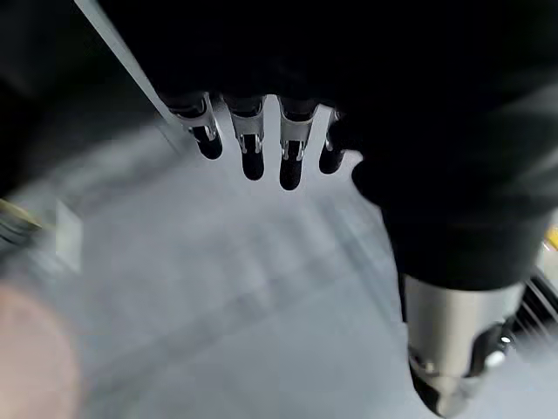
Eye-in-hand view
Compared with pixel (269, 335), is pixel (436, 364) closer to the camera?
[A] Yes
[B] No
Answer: A
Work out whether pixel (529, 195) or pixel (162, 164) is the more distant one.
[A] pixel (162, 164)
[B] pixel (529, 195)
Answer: A
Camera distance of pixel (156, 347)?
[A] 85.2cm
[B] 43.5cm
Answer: B
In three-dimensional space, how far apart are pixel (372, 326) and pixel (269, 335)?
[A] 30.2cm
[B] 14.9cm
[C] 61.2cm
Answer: B
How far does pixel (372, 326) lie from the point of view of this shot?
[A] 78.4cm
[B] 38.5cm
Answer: B
